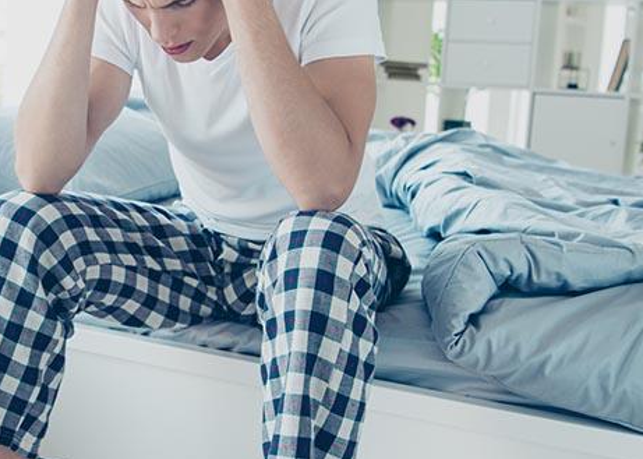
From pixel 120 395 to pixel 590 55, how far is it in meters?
6.35

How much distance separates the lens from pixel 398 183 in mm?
2243

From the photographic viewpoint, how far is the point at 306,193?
1.35 m

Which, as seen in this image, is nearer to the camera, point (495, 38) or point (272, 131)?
point (272, 131)

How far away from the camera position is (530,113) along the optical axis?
4.23 m

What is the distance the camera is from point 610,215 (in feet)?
6.39

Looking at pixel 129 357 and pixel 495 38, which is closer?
pixel 129 357

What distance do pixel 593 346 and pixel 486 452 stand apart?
20 cm

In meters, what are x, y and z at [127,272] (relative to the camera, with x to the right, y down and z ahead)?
(-0.27, 0.06, 1.51)

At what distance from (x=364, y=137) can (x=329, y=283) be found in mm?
234

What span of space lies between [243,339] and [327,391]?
37cm

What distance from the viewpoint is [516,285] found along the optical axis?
1496 mm

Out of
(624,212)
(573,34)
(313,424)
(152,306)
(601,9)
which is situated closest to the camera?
(313,424)

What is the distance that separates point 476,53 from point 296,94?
10.1 ft

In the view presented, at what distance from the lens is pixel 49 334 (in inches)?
56.1

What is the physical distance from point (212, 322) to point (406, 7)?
10.1 feet

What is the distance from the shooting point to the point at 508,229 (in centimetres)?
166

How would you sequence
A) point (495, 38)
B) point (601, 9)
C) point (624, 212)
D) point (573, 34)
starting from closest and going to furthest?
point (624, 212) → point (495, 38) → point (573, 34) → point (601, 9)

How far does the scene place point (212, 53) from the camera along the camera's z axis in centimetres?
151

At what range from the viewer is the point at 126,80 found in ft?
5.16

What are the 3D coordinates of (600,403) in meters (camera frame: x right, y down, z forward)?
(0.33, 0.21, 1.41)

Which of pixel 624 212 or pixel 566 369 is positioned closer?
pixel 566 369

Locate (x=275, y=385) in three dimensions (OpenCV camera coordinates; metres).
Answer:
(-0.05, 0.18, 1.29)
